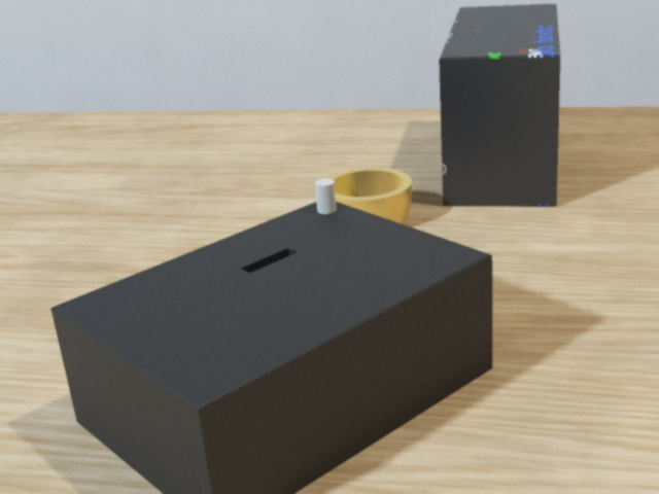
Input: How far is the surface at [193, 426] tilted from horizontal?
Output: 90°
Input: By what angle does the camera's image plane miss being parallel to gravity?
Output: 25°
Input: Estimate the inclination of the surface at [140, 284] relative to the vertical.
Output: 90°
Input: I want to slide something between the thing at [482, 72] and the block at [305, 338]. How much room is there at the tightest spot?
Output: 10 cm
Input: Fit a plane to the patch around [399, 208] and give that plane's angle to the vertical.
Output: 6°
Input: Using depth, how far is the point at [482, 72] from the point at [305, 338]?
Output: 20 cm
